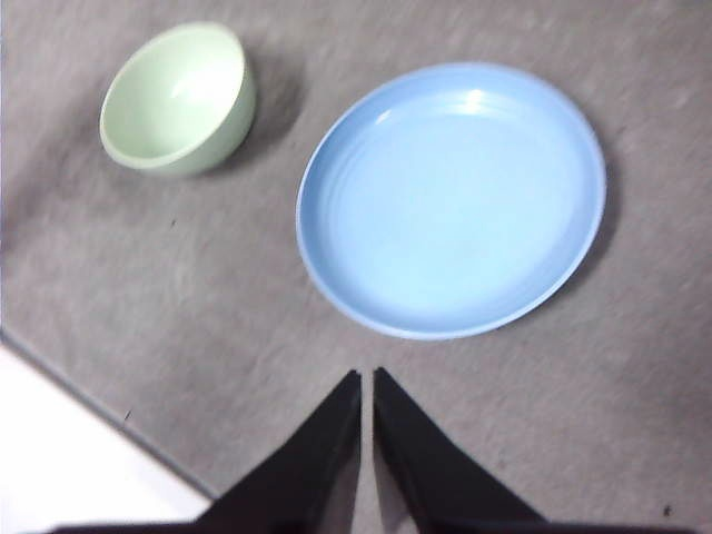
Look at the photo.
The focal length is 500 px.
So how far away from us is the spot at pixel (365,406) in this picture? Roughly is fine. 0.32 meters
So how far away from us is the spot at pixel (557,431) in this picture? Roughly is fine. 0.28 meters
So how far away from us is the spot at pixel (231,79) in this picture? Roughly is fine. 0.43 meters
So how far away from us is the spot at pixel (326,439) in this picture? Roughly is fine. 0.09 meters
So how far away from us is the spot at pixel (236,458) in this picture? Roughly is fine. 0.34 meters
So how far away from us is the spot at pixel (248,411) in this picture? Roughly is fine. 0.34 meters
